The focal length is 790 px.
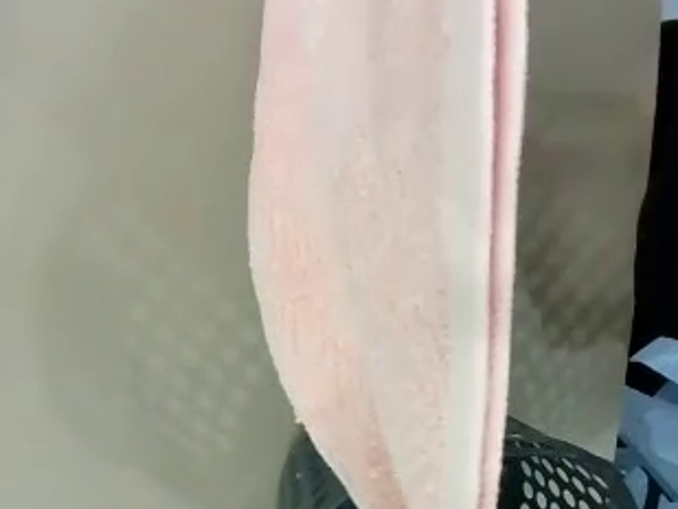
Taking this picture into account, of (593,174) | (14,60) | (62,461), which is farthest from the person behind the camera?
(593,174)

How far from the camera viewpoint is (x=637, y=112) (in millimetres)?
617

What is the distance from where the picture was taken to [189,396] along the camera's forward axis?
58.4 centimetres

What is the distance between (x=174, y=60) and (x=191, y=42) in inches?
0.69

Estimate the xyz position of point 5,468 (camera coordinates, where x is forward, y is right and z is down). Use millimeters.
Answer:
(564, -261, 158)

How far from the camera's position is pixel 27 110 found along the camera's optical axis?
0.534m

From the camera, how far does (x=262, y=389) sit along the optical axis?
593mm

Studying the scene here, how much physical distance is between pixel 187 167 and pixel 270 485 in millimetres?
253

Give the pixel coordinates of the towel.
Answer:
[393, 191]

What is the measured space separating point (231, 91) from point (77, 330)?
0.204m

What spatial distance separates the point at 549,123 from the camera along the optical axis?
1.985 feet

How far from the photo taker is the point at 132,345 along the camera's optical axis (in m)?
0.571

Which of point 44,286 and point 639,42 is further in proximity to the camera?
point 639,42

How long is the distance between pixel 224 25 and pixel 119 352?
9.74 inches

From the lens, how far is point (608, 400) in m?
0.650

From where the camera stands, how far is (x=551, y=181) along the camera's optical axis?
24.11 inches

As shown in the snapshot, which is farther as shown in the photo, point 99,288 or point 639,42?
point 639,42

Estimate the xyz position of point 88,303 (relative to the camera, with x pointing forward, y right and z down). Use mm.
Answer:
(561, -182, 33)
